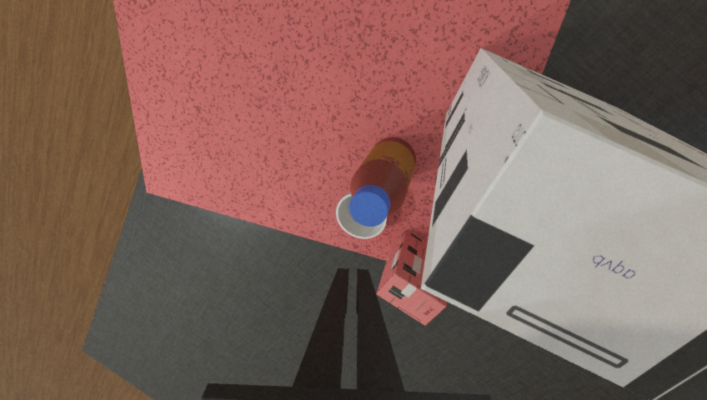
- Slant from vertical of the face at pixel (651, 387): 90°
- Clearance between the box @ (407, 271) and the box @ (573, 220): 135 millimeters
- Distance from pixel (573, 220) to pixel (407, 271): 257 millimeters
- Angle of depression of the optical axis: 59°
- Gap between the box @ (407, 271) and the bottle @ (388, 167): 61 millimeters
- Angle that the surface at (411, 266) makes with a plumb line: 0°
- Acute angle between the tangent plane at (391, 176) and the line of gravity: 26°
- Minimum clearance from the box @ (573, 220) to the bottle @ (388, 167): 46 millimeters
